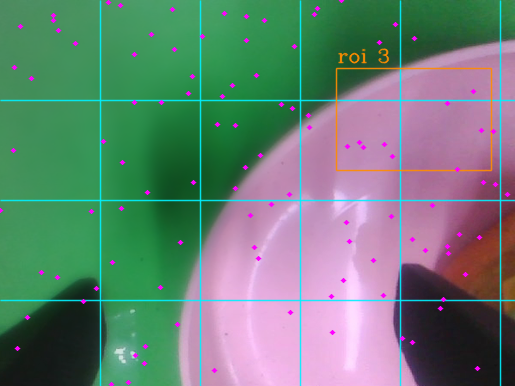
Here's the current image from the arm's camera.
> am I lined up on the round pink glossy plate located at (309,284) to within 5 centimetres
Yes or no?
Yes.
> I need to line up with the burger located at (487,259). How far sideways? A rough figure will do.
Right: 8 centimetres.
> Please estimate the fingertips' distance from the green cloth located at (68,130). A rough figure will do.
7 centimetres.
